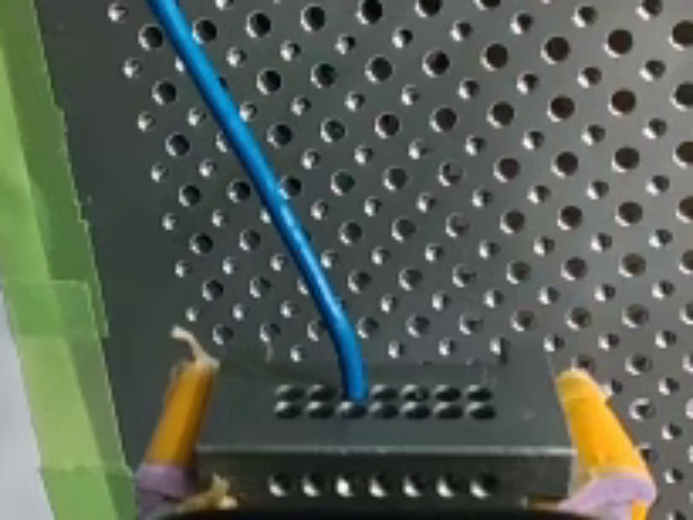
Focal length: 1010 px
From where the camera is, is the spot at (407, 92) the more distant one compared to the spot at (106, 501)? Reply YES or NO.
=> NO.
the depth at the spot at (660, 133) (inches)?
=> 13.4 inches.
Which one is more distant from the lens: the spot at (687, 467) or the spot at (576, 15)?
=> The spot at (687, 467).
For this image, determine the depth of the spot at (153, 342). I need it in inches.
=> 16.5 inches.
